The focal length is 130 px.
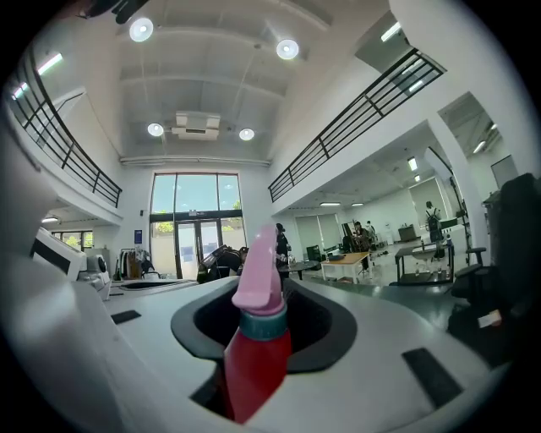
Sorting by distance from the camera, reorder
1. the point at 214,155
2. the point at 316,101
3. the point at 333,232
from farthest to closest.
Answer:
the point at 333,232, the point at 214,155, the point at 316,101

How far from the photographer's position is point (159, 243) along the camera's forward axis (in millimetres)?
3213

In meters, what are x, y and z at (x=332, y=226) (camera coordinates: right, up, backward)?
(3.103, -0.438, -5.851)

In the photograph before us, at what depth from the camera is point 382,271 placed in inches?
99.77

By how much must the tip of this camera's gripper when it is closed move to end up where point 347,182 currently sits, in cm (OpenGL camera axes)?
(206.2, 96.6, -285.9)

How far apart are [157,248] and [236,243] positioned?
2.547 meters

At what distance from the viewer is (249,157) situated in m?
4.656

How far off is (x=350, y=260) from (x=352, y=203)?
3.694 metres

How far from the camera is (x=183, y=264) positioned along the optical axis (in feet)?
11.046

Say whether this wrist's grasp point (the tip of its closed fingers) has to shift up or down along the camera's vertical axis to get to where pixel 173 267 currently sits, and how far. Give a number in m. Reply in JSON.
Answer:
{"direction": "down", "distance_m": 1.482}

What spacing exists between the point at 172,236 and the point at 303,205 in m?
4.663

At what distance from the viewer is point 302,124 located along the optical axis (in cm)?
299.4

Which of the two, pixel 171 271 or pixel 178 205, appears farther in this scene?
pixel 178 205

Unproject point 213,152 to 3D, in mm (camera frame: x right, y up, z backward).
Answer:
(-1993, 2321, -4099)

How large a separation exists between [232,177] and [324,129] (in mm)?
3503

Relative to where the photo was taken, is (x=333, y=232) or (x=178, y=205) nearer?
(x=178, y=205)

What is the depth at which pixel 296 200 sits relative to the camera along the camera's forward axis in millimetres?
3319

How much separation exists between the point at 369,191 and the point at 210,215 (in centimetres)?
555.5

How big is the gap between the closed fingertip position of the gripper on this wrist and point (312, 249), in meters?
4.942

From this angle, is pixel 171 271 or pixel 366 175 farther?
pixel 171 271

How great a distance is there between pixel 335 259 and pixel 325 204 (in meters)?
1.917

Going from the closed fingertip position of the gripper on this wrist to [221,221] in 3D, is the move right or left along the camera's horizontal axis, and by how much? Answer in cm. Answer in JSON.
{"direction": "left", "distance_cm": 159.4}

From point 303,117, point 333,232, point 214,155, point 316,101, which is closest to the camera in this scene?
point 316,101

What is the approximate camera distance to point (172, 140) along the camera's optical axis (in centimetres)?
346.1

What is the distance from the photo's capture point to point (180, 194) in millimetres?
3801

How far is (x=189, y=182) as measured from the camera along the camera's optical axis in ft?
13.184

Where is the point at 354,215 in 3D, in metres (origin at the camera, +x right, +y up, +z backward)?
(4.277, 0.101, -5.698)
